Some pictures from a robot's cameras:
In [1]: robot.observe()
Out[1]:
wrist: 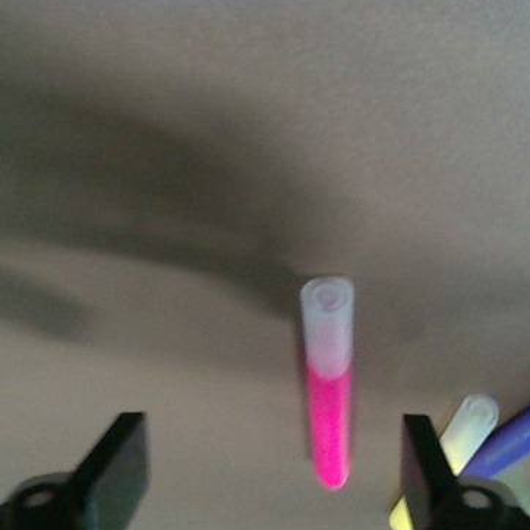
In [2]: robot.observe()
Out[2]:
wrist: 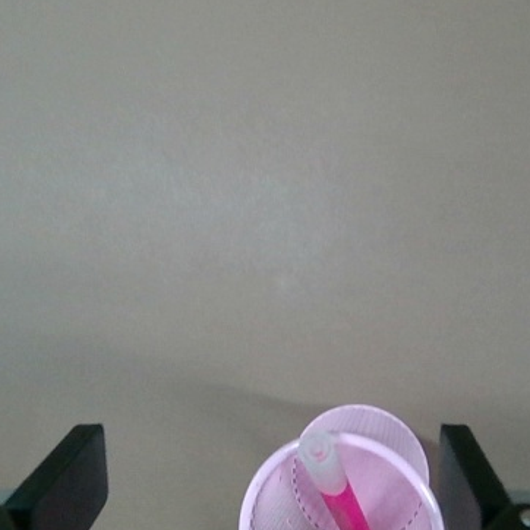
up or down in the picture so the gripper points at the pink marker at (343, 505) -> Down
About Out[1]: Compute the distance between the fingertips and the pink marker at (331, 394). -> About 4.1 cm
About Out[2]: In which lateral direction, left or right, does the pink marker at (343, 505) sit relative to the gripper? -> Right
